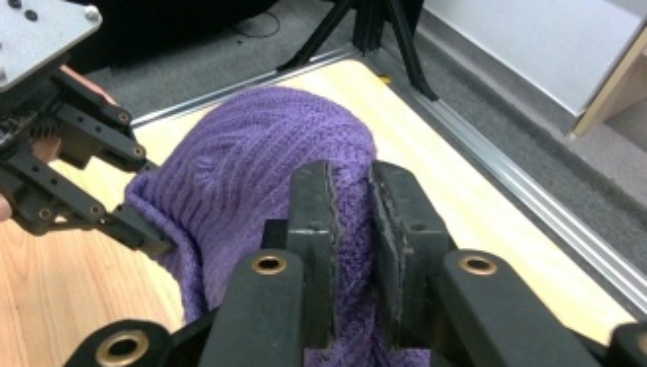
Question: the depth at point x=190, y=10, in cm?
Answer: Approximately 143.0 cm.

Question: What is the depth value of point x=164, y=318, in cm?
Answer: Looks like 38.1 cm.

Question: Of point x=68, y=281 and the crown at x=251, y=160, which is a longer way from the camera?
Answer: Farther: point x=68, y=281

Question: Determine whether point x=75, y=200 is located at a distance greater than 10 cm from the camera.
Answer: yep

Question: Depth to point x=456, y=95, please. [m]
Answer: About 1.474 m from the camera.

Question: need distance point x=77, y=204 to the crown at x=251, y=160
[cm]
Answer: That's roughly 12.0 cm.

